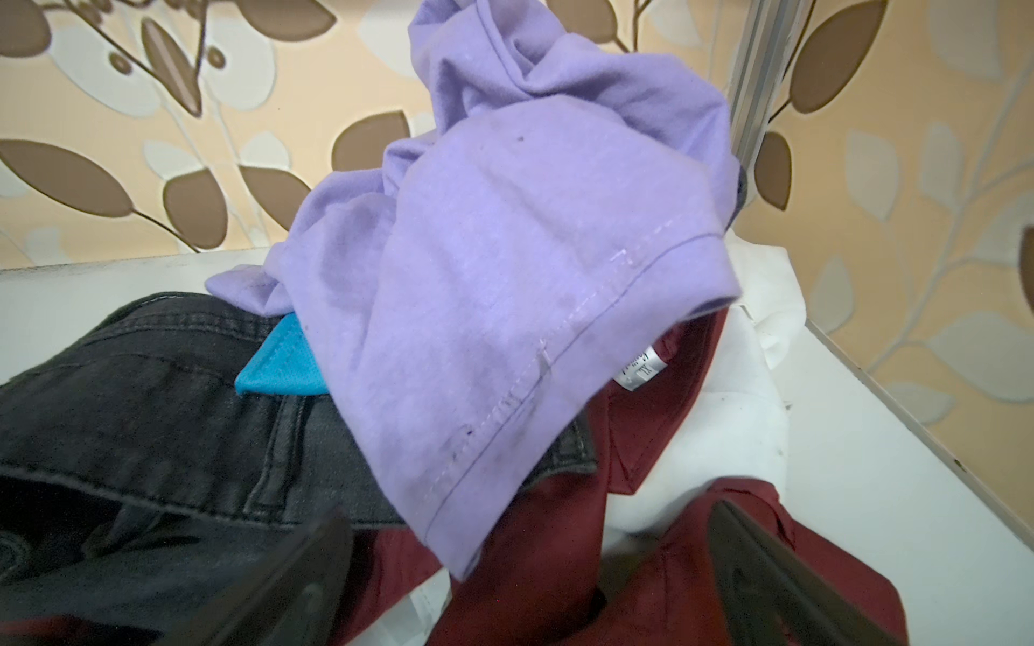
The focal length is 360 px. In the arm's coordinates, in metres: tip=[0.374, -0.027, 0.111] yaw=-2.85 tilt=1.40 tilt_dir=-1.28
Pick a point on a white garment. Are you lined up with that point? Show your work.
White garment: at (700, 436)
Where the gripper would land, going straight down: (528, 645)
Offset right in the image ≈ 0.079 m
Offset up in the image ≈ 0.054 m
Image right, in the arm's axes = (cos(yaw), sin(yaw)) = (cos(-2.85), sin(-2.85)) = (-0.958, -0.287)
Image up, in the arm's axes = (-sin(yaw), cos(yaw)) = (0.287, -0.958)
Move = offset right × image right + offset up × image up = 0.079 × (-0.958, -0.287) + 0.054 × (0.287, -0.958) = (-0.060, -0.074) m
New position = tip + move = (0.374, -0.027) + (-0.060, -0.074) = (0.314, -0.101) m
Distance to move = √((-0.060)² + (-0.074)²) = 0.095 m
Lined up (within 0.02 m)? 0.095 ≥ 0.02, so no
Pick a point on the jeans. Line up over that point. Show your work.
Jeans: at (141, 401)
Where the gripper would land, going straight down: (528, 645)
Offset right in the image ≈ -0.143 m
Offset up in the image ≈ 0.047 m
Image right, in the arm's axes = (cos(yaw), sin(yaw)) = (cos(-2.85), sin(-2.85)) = (-0.958, -0.287)
Image up, in the arm's axes = (-sin(yaw), cos(yaw)) = (0.287, -0.958)
Move = offset right × image right + offset up × image up = -0.143 × (-0.958, -0.287) + 0.047 × (0.287, -0.958) = (0.150, -0.004) m
New position = tip + move = (0.374, -0.027) + (0.150, -0.004) = (0.524, -0.031) m
Distance to move = √(0.150² + (-0.004)²) = 0.150 m
Lined up before moving (within 0.02 m)? 0.150 ≥ 0.02, so no
